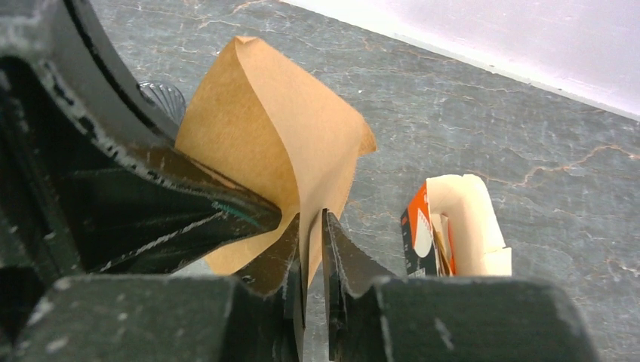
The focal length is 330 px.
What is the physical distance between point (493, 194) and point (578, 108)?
204mm

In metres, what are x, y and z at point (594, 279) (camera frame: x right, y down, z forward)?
(0.339, 0.120, 0.398)

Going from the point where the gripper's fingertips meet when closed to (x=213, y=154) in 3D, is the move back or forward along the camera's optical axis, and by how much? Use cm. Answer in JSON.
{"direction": "back", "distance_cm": 2.9}

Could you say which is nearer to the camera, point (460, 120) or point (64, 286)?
point (64, 286)

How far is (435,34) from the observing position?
53.4cm

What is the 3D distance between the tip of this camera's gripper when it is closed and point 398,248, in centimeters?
30.1

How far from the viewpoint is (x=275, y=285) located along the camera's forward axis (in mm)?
71

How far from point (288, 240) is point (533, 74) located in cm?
56.1

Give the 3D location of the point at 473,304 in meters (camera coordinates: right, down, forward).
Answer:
(0.016, 0.012, 0.033)

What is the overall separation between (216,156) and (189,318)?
3.76 inches

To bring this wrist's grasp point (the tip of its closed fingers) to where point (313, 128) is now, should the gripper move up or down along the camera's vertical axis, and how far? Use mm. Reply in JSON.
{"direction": "up", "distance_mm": 39}

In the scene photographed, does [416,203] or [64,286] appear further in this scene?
[416,203]

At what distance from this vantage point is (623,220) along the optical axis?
42.2 centimetres

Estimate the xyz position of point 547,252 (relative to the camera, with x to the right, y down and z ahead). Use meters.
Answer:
(0.292, 0.089, 0.412)

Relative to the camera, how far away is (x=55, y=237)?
0.08 metres

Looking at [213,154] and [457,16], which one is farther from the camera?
[457,16]

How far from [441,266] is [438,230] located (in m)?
0.04

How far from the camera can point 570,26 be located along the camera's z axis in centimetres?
43.2

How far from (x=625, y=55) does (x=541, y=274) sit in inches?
12.31

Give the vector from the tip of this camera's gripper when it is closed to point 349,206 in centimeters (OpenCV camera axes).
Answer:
(4.4, 1.6, 29.6)

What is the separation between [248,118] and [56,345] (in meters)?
0.10

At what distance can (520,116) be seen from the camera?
0.48m

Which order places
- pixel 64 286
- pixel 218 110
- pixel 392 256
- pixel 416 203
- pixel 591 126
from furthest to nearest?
pixel 591 126 > pixel 392 256 > pixel 416 203 > pixel 218 110 > pixel 64 286

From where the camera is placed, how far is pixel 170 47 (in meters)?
0.57

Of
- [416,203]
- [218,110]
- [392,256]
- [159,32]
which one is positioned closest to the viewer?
[218,110]

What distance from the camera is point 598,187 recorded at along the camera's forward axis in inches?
17.32

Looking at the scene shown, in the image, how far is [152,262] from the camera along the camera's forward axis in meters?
0.12
